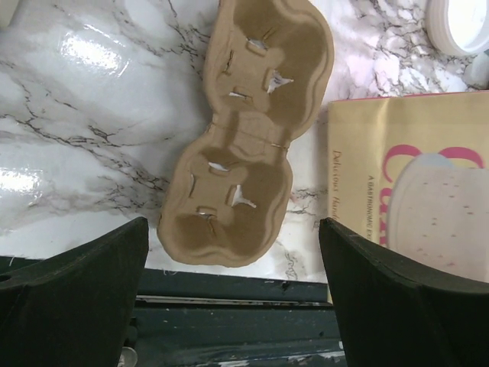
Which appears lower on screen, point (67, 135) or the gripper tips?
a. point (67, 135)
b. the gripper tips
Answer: b
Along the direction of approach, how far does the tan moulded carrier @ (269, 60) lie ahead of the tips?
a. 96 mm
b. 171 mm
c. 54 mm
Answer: b
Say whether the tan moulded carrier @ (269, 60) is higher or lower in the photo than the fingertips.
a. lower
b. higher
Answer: b
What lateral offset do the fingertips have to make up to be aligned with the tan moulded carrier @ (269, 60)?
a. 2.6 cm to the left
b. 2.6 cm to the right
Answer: b
